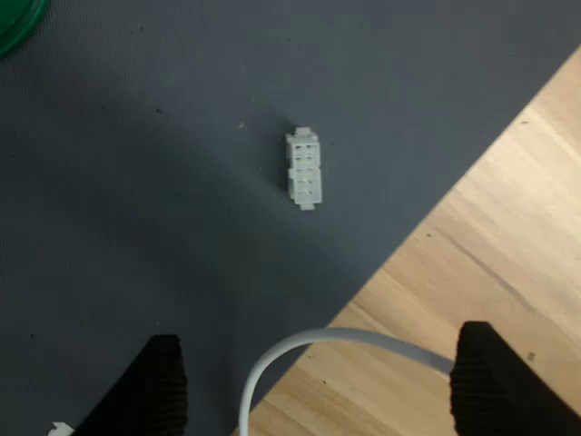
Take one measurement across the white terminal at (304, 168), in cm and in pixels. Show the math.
Actual size ≈ 1.3 cm
Edge pixels: (288, 169), (320, 168)
Size in the image = √((320 - 288)² + (169 - 168)²) = 32 px
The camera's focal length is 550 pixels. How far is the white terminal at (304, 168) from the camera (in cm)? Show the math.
Distance from the camera = focal length · actual size / size in the image = 550 · 1.3 / 32 = 22.3 cm
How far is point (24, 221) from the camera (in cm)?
22.3
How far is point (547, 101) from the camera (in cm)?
22.7
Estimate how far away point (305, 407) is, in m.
0.246
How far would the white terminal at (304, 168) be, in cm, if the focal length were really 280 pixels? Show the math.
Distance from the camera = focal length · actual size / size in the image = 280 · 1.3 / 32 = 11.4 cm
